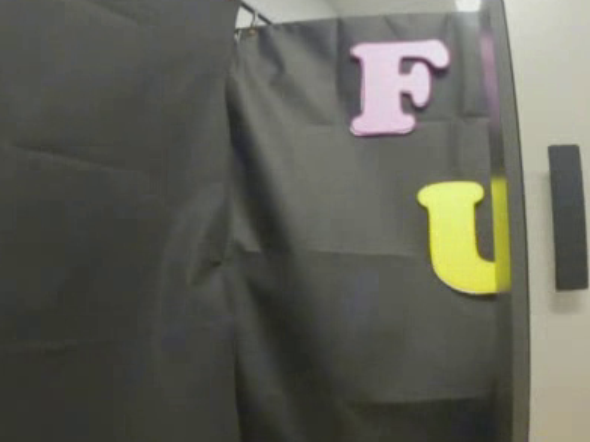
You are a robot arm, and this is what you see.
[request] Let me know the depth of the spot at pixel [207, 405].
[reply] 108.4 centimetres
[request] Let me know the depth of the spot at pixel [575, 95].
[reply] 43.7 centimetres
[request] Let me know the depth of the spot at pixel [192, 222].
[reply] 119.0 centimetres
[request] Let me know the depth of the spot at pixel [522, 109].
[reply] 45.5 centimetres
[request] Let me know the depth of the spot at pixel [103, 175].
[reply] 98.0 centimetres
[request] Let me know the depth of the spot at pixel [159, 124].
[reply] 113.9 centimetres
[request] Looking at this photo, what's the depth of the spot at pixel [201, 133]?
[reply] 126.7 centimetres
[request] Tell me how far it is between the spot at pixel [103, 175] and the spot at pixel [192, 222].
[reply] 28.5 centimetres
